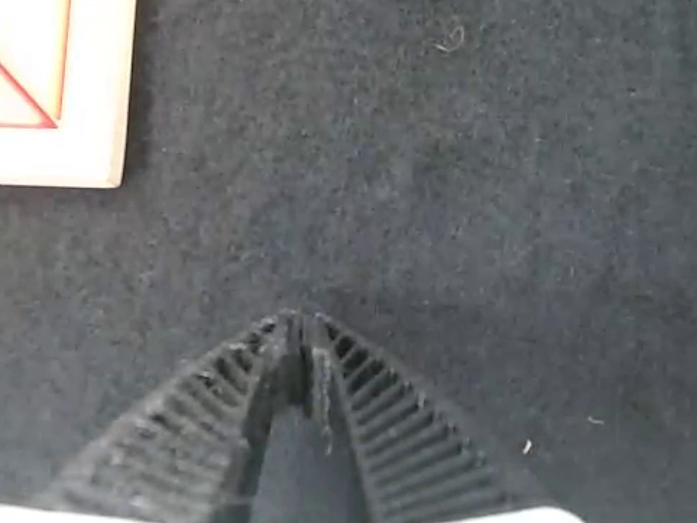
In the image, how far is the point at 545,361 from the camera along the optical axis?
139 millimetres

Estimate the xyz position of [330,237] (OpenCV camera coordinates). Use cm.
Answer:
(-0.4, -0.5, 13.8)

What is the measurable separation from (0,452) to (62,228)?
4.7cm

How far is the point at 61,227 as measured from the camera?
0.450ft

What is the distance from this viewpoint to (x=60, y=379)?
0.14 meters

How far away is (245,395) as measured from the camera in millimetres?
101

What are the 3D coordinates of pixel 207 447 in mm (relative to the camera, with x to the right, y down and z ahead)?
(-19, 25, 90)

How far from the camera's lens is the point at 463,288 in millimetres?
139

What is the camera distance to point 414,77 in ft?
0.46

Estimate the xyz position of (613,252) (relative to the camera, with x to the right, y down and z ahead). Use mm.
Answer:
(56, -2, 139)

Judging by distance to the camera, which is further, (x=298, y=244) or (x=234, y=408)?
(x=298, y=244)

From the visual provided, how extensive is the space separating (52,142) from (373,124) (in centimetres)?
6.6

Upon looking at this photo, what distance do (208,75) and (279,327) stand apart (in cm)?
5.7

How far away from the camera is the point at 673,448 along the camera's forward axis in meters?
0.14

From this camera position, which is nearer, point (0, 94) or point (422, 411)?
point (422, 411)

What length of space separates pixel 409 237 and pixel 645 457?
0.07m

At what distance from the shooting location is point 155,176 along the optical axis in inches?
5.42

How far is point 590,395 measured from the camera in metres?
0.14

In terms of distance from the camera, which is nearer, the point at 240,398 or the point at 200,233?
the point at 240,398

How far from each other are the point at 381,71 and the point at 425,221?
34 millimetres

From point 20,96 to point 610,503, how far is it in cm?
14.7
